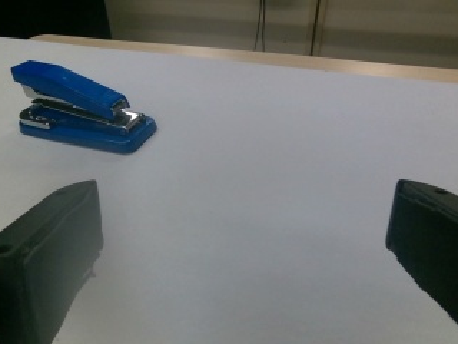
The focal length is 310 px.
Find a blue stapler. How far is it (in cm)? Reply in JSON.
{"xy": [78, 113], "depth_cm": 27.4}
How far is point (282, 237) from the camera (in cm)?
18.9
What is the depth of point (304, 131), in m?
0.276
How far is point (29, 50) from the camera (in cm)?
49.2
